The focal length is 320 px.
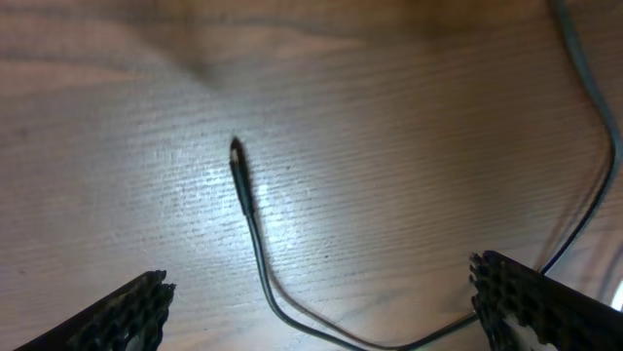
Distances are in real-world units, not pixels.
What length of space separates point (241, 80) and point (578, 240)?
0.285 metres

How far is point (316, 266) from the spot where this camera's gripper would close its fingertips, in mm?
122

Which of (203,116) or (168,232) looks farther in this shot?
(168,232)

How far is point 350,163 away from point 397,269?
98mm

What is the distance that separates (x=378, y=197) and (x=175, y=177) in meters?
0.118

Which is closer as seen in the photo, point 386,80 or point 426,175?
point 386,80

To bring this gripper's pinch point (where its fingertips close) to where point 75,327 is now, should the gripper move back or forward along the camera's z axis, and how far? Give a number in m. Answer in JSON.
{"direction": "back", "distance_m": 0.031}

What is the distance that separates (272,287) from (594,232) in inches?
10.12

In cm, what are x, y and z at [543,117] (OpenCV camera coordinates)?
(14.3, -3.4, 19.1)

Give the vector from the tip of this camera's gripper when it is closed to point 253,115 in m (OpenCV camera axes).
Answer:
(-0.027, -0.064, 0.064)

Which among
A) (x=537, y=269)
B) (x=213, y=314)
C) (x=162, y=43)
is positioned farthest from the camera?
(x=537, y=269)

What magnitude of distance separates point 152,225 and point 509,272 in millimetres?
170

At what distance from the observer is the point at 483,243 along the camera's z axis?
0.232 meters

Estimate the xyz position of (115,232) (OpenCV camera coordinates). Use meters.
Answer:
(-0.108, 0.033, 0.175)

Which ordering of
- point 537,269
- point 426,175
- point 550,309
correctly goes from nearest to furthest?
point 550,309, point 426,175, point 537,269

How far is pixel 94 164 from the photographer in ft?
0.510

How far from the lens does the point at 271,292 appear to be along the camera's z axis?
19.7cm

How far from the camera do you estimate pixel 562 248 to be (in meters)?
0.252

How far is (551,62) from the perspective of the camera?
0.573 feet

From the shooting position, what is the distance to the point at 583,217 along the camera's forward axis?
9.42 inches

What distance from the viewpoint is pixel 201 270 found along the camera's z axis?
0.198 metres

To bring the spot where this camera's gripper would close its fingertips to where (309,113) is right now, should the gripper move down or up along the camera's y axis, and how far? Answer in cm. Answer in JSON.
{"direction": "up", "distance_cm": 6.6}

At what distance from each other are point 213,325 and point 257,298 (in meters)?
0.038

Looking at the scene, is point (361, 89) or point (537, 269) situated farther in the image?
point (537, 269)

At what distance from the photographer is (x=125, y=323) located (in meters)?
0.076

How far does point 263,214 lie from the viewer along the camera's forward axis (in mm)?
187

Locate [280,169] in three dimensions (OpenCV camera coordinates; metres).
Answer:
(-0.015, -0.003, 0.175)
